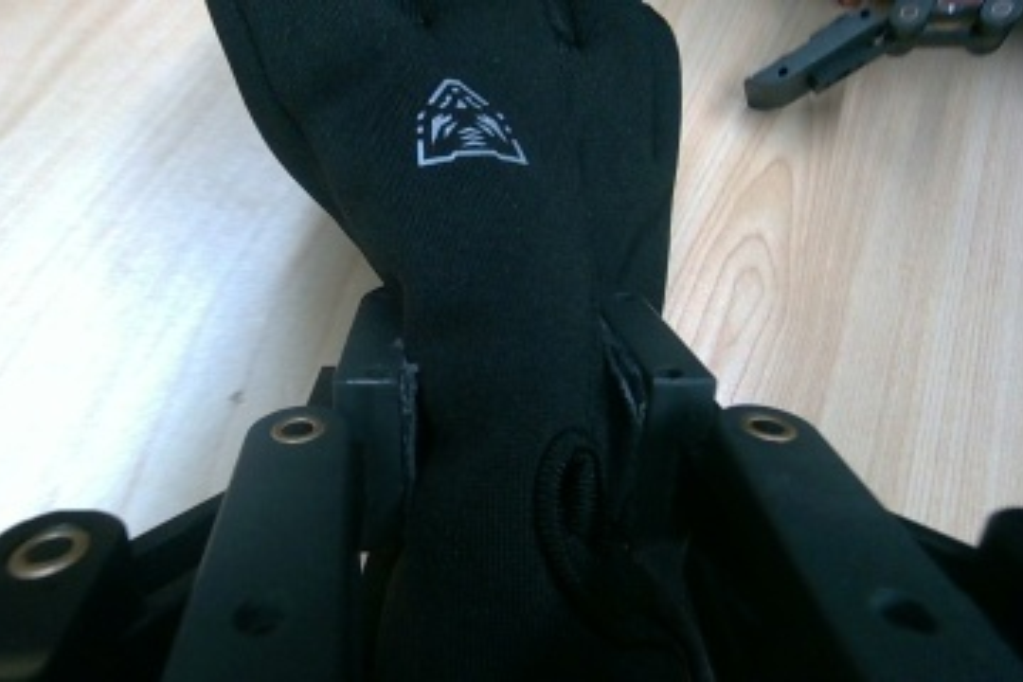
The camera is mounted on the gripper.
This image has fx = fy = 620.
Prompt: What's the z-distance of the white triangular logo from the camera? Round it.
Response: 10 centimeters

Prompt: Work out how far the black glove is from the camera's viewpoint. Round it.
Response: 9 centimeters

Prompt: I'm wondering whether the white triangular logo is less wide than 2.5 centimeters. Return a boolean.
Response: true

